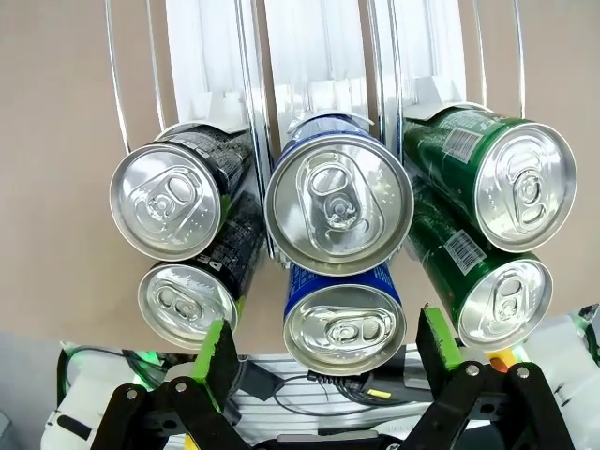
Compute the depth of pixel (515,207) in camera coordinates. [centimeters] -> 11.4 cm.
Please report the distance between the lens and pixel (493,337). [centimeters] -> 14.1 cm.
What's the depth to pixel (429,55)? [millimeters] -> 209 mm.
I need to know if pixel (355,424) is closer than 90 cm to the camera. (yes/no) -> Yes.
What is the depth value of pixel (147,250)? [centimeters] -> 14.2 cm.
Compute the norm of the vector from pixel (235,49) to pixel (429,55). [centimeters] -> 14.0 cm.
